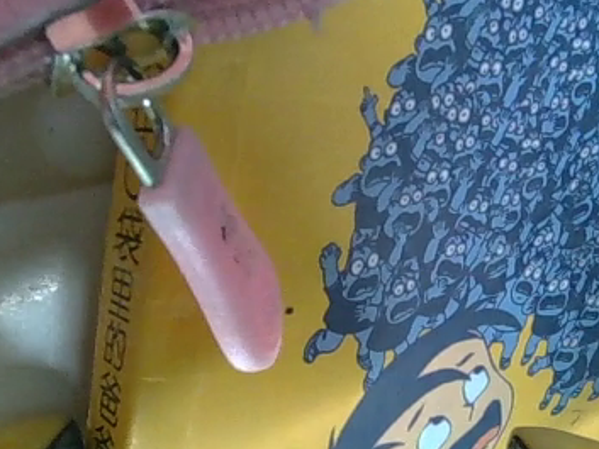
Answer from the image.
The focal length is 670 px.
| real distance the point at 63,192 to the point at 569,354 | 10.3 cm |
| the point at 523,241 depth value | 11.3 cm |
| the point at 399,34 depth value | 8.3 cm |
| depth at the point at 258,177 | 8.0 cm |
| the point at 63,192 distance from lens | 8.2 cm |
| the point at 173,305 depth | 7.9 cm |
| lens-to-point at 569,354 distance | 13.5 cm |
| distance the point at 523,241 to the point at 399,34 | 4.7 cm |
